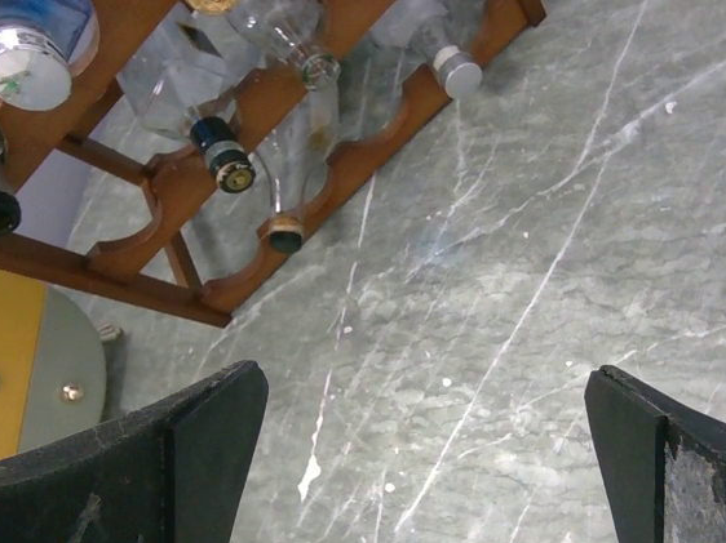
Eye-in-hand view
How far is the fingertip position from the blue bottle at (4, 41), in cm?
=> 27.8 cm
